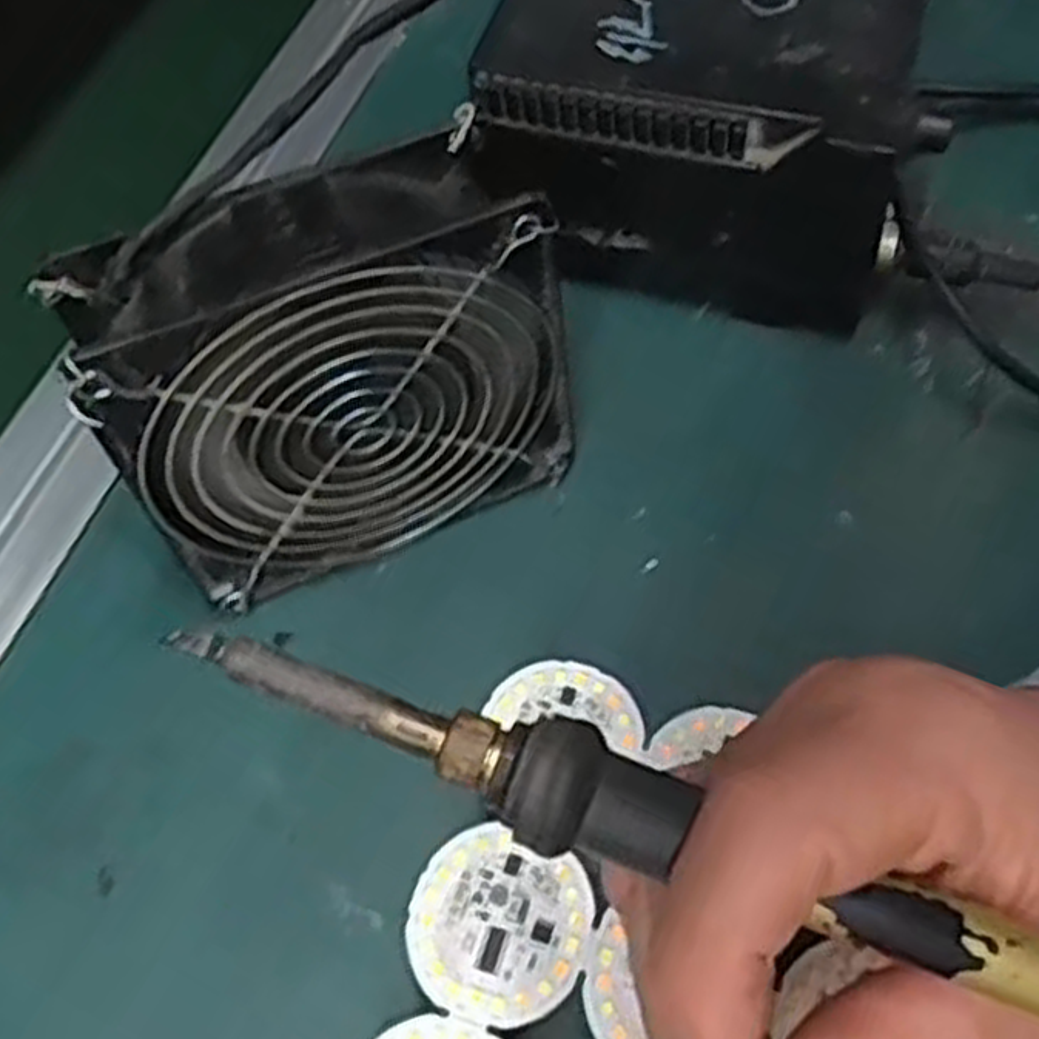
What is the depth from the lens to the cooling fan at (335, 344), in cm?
31.2
